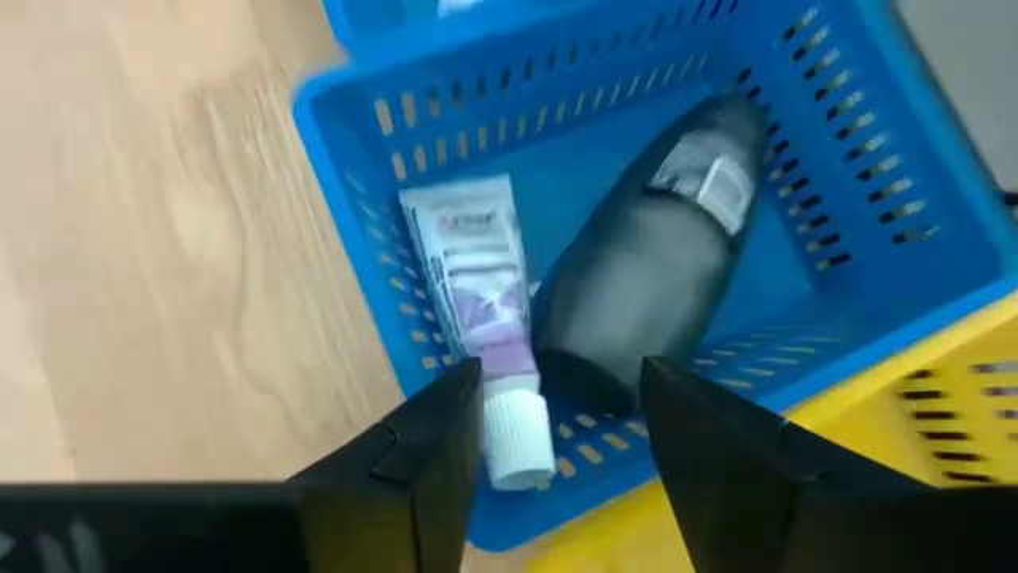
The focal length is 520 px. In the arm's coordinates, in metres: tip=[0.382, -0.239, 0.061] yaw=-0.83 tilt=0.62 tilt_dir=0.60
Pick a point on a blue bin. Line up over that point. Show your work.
Blue bin: pixel (538, 101)
Going straight down, the gripper lands at: (545, 385)
Gap right in the image ≈ 0.000 m
Gap up in the image ≈ 0.087 m
Image right, in the arm's axes = (cos(yaw), sin(yaw)) = (cos(-0.83), sin(-0.83)) = (0.675, -0.738)
Image up, in the arm's axes = (-sin(yaw), cos(yaw)) = (0.738, 0.675)
Move = gap right × image right + gap up × image up = 0.000 × (0.675, -0.738) + 0.087 × (0.738, 0.675) = (0.064, 0.059) m
Goal = tip + move = (0.382, -0.239) + (0.064, 0.059) = (0.446, -0.180) m
Distance to move = √(0.064² + 0.059²) = 0.087 m
Lined up before moving (within 0.02 m)? 0.087 ≥ 0.02, so no
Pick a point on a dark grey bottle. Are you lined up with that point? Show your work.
Dark grey bottle: pixel (633, 288)
Going straight down, the gripper lands at: (545, 385)
Gap right in the image ≈ 0.021 m
Gap up in the image ≈ 0.024 m
Image right, in the arm's axes = (cos(yaw), sin(yaw)) = (cos(-0.83), sin(-0.83)) = (0.675, -0.738)
Image up, in the arm's axes = (-sin(yaw), cos(yaw)) = (0.738, 0.675)
Move = gap right × image right + gap up × image up = 0.021 × (0.675, -0.738) + 0.024 × (0.738, 0.675) = (0.032, 0.001) m
Goal = tip + move = (0.382, -0.239) + (0.032, 0.001) = (0.414, -0.238) m
Distance to move = √(0.032² + 0.001²) = 0.032 m
Lined up (within 0.02 m)? 0.032 ≥ 0.02, so no
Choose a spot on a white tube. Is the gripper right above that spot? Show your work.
White tube: pixel (462, 214)
Going straight down, the gripper lands at: (545, 385)
Gap right in the image ≈ -0.023 m
Gap up in the image ≈ 0.048 m
Image right, in the arm's axes = (cos(yaw), sin(yaw)) = (cos(-0.83), sin(-0.83)) = (0.675, -0.738)
Image up, in the arm's axes = (-sin(yaw), cos(yaw)) = (0.738, 0.675)
Move = gap right × image right + gap up × image up = -0.023 × (0.675, -0.738) + 0.048 × (0.738, 0.675) = (0.020, 0.049) m
Goal = tip + move = (0.382, -0.239) + (0.020, 0.049) = (0.402, -0.190) m
Distance to move = √(0.020² + 0.049²) = 0.053 m
Lined up (within 0.02 m)? 0.053 ≥ 0.02, so no
